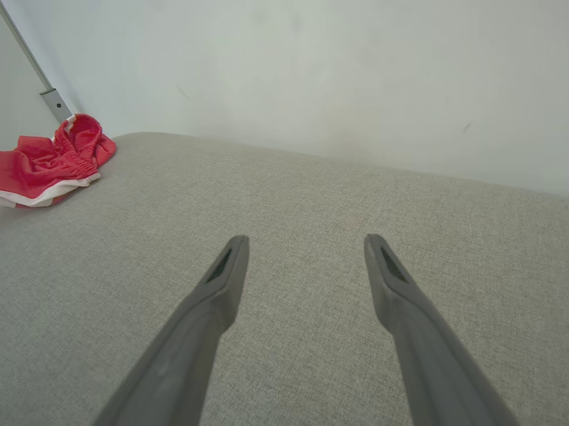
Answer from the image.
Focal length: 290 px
Would you say the spot at pixel [555, 31] or the spot at pixel [262, 58] is farther from the camera?
The spot at pixel [262, 58].
How do the spot at pixel [381, 297] and the spot at pixel [393, 116] compare, which is closer to the camera?
The spot at pixel [381, 297].
What distance is the spot at pixel [272, 134] from the camera at, in cm?
57.2 centimeters.
What distance separates the spot at pixel [361, 299] from the camera, in cm?
19.1 centimeters.
